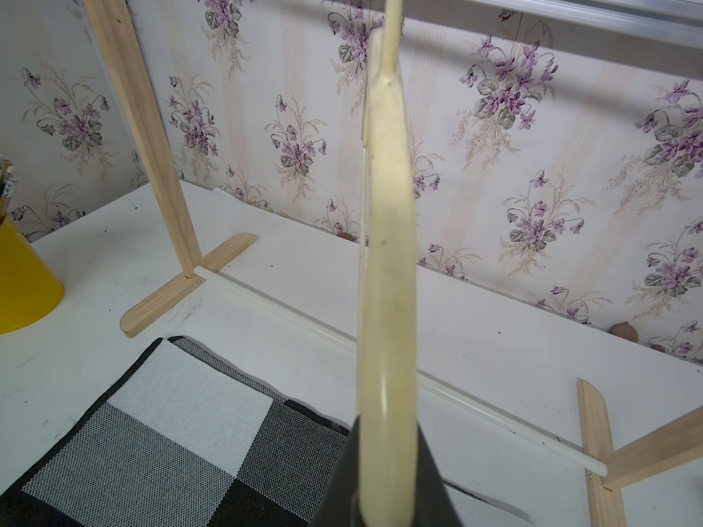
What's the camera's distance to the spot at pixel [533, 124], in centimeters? 38.9 centimeters
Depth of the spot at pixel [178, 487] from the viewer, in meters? 0.291 meters
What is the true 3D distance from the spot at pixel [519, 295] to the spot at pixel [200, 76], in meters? 0.698 meters
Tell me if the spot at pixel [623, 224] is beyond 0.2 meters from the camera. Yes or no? Yes
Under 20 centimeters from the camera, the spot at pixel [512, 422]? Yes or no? No
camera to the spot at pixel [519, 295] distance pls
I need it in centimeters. 52.9 centimeters
